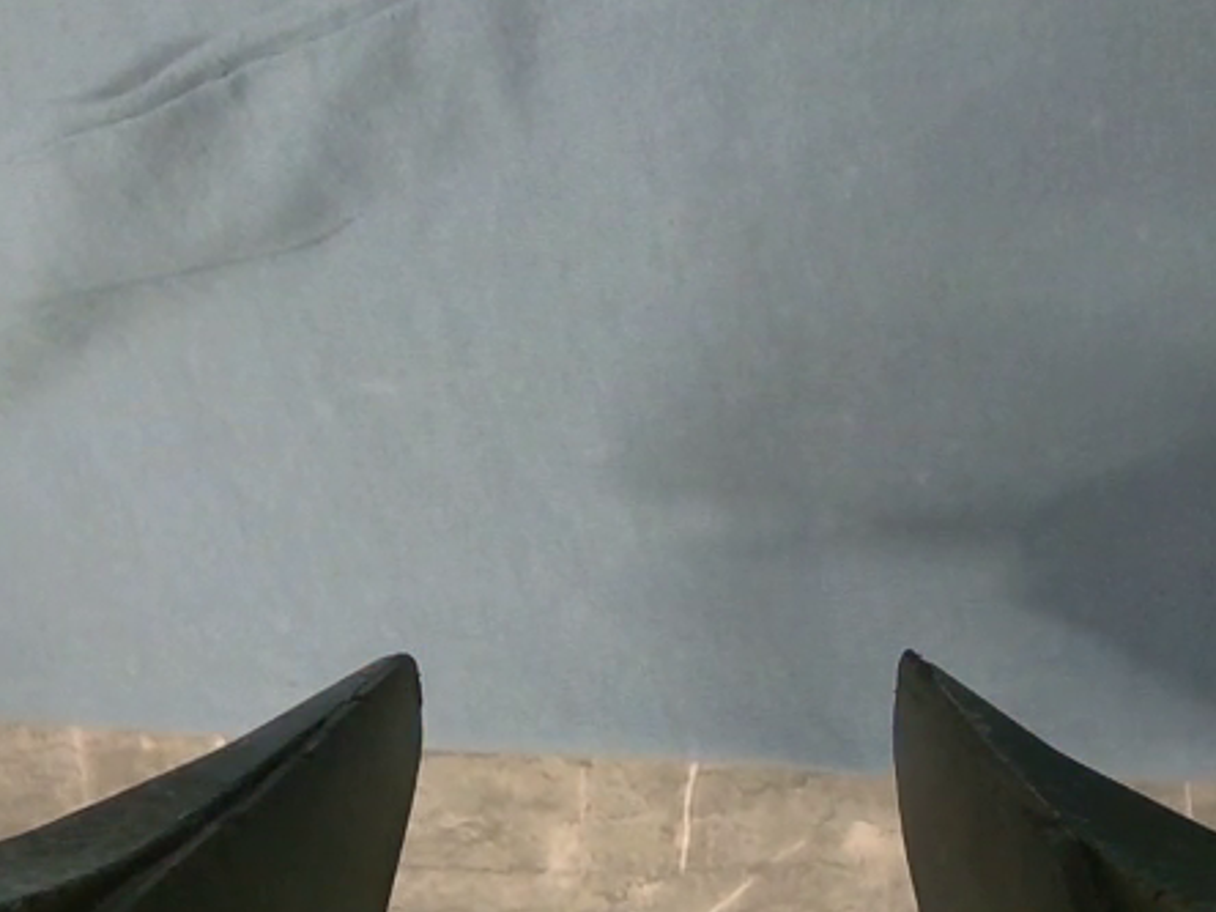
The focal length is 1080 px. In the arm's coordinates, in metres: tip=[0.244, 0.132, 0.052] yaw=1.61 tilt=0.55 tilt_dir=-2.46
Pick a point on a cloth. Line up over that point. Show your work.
Cloth: at (647, 310)
Where the gripper would land: (747, 560)
Offset right in the picture ≈ -0.016 m
Offset up in the picture ≈ 0.042 m
Picture right, in the arm's axes = (cos(yaw), sin(yaw)) = (cos(1.61), sin(1.61)) = (-0.039, 0.999)
Picture up, in the arm's axes = (-sin(yaw), cos(yaw)) = (-0.999, -0.039)
Move = offset right × picture right + offset up × picture up = -0.016 × (-0.039, 0.999) + 0.042 × (-0.999, -0.039) = (-0.041, -0.018) m
New position = tip + move = (0.244, 0.132) + (-0.041, -0.018) = (0.203, 0.114) m
Distance to move = √((-0.041)² + (-0.018)²) = 0.045 m
Lined up already (within 0.02 m)? 0.045 ≥ 0.02, so no
